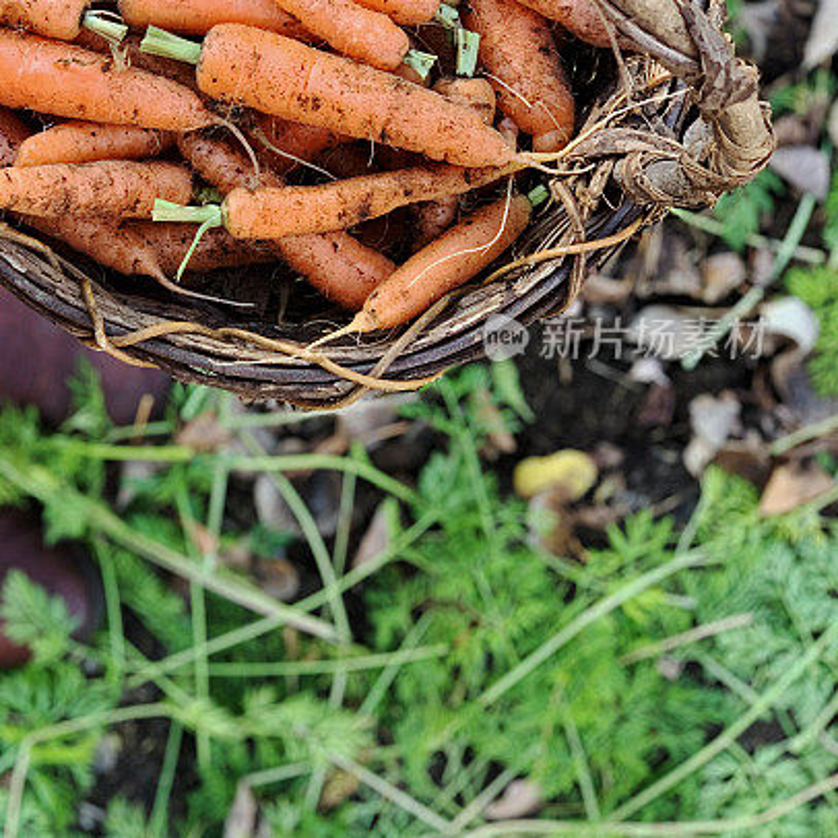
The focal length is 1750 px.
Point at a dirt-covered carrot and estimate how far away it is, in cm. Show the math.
Pixel: (333, 93)
Opposite edges: (147, 36), (506, 151)
Size in the image = sqrt((506 - 147)^2 + (151 - 36)^2) = 377 px
Actual size: about 13.9 cm
Depth = focal length * actual size / size in the image = 1750 * 13.9 / 377 = 64.5 cm
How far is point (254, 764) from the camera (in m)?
0.84
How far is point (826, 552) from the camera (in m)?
0.79
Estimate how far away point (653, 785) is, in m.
0.80
